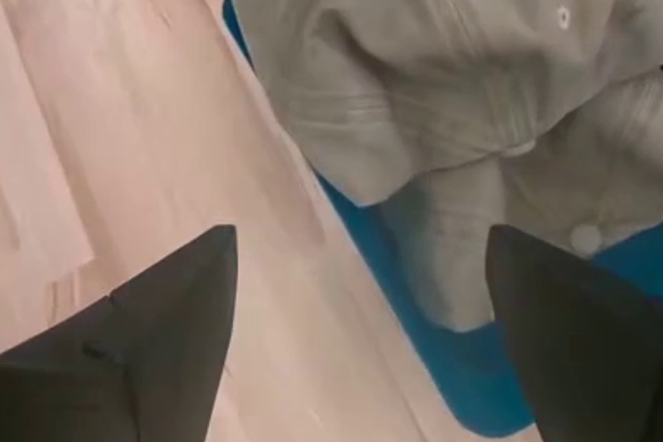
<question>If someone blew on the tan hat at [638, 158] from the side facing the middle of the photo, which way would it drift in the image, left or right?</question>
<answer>right</answer>
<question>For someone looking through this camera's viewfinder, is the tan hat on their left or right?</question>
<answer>right</answer>
